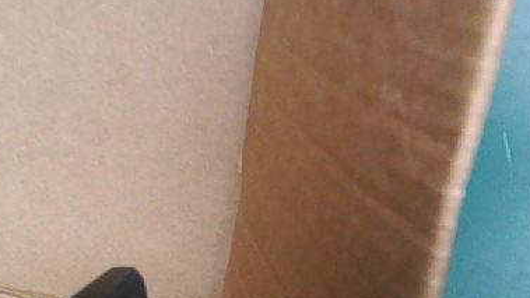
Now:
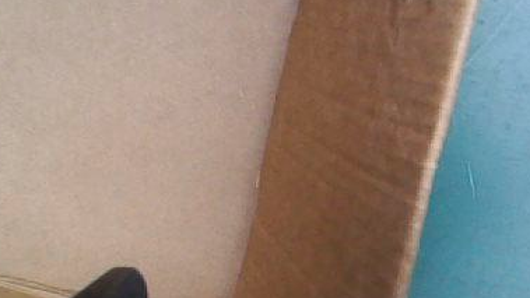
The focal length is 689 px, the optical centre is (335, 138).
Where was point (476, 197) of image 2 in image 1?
[513, 170]
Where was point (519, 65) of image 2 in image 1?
out of view
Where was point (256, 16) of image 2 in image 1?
out of view
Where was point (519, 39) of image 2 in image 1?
out of view
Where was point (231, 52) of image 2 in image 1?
out of view
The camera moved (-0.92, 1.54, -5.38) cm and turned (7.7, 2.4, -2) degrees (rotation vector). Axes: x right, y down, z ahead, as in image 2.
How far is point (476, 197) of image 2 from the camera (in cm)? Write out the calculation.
Same point in image 1: (513, 170)
Lens distortion: small
Without the rotation = (513, 170) rotated by (-7.7, -2.4, 2) degrees = (482, 269)
Parallax in y = 269 - 197 = 72 px
Pixels from centre = 269 - 138 = 131 px
Depth = (focal length · move down - pixels from centre · move ahead) / parallax = (689 · 1.54 - 131 · (-5.38)) / 72 = (1061.06 - (-704.78)) / 72 = 1765.84 / 72 = 24.5 cm
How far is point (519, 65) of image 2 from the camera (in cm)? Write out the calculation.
Same point in image 1: out of view, so can't triangulate
Depth ≈ 24.1 cm
